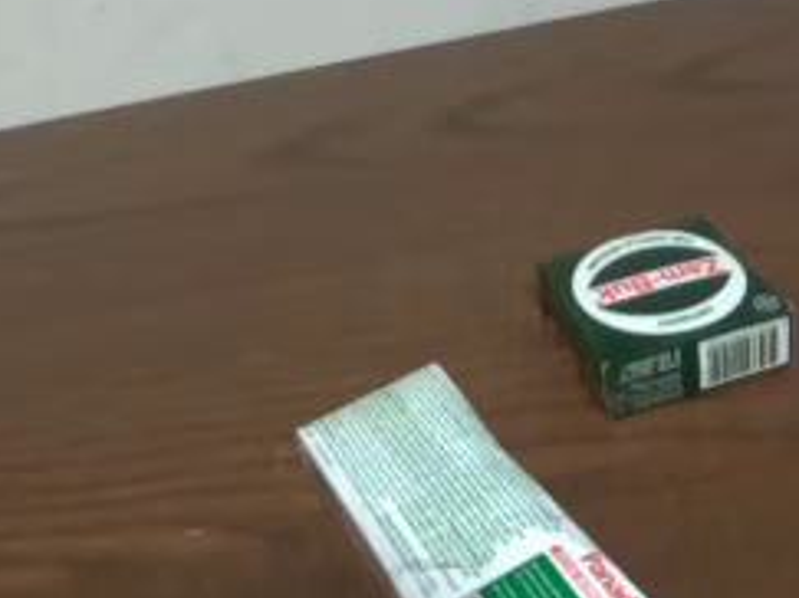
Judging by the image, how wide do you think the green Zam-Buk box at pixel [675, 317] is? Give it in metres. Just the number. 0.065
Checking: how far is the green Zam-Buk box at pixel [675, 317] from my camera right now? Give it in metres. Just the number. 0.334
